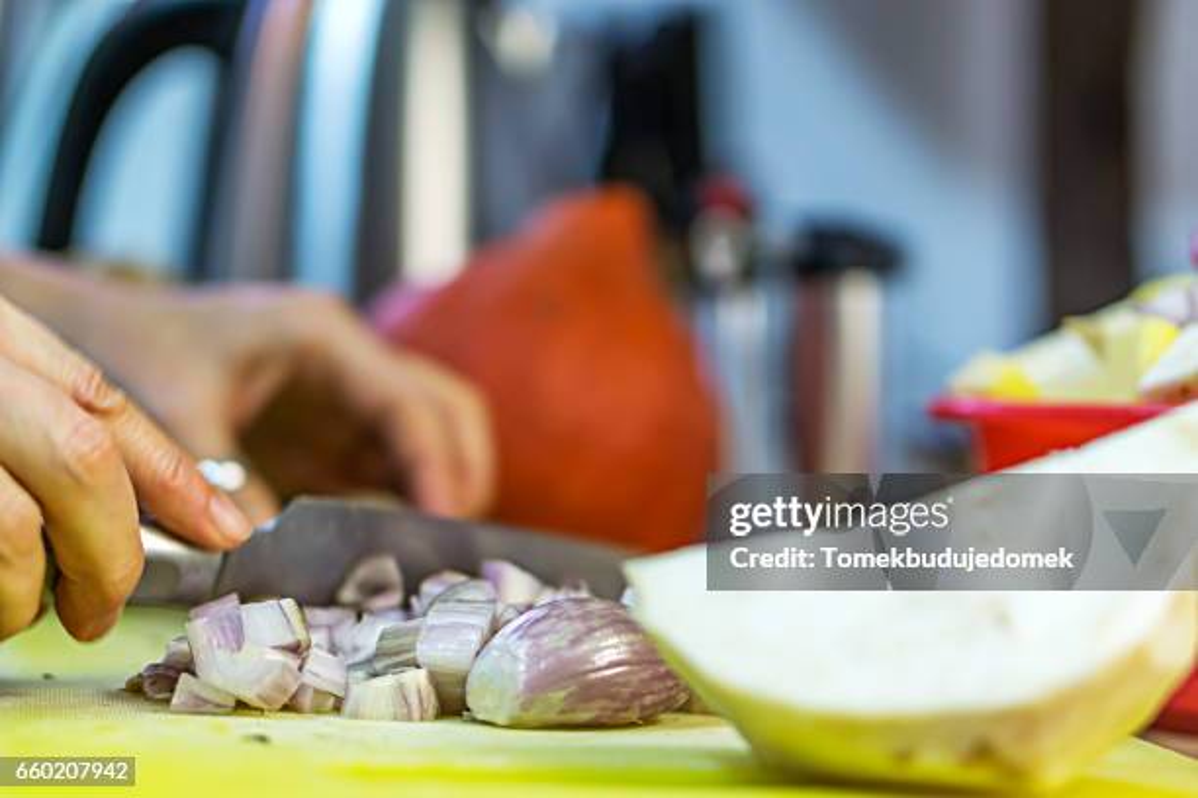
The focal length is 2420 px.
**Question:** Which one is more distant from the lens: the purple onion piece @ (572, 669) or the knife @ (347, 540)?
**Answer:** the knife

**Question:** I need to know: is the spot at (715, 673) over 340 millimetres from the camera?
**Answer:** yes

**Question:** What distance is there between the knife handle @ (175, 570) and the knife @ (347, 540) (mm)? Roughly is fine. Don't use digits.
**Answer:** sixty-one millimetres

**Question:** i need the depth for the knife handle @ (175, 570)
(Unit: mm) Roughly is fine. Don't use digits.
**Answer:** six hundred ninety-nine millimetres

**Question:** Where along the depth axis is the spot at (825, 675), counting from the camera (mm)? Roughly is fine. Don't use digits.
**Answer:** five hundred thirty-six millimetres

**Question:** Could you work out the distance between the spot at (825, 675) and the purple onion piece @ (572, 669) (mm)? Roughly is fine. Don't use digits.
**Answer:** one hundred seven millimetres

**Question:** I'd like the distance from the camera to the spot at (61, 444). (Unit: mm) Roughly is fine. Don't use digits.
**Answer:** six hundred nineteen millimetres

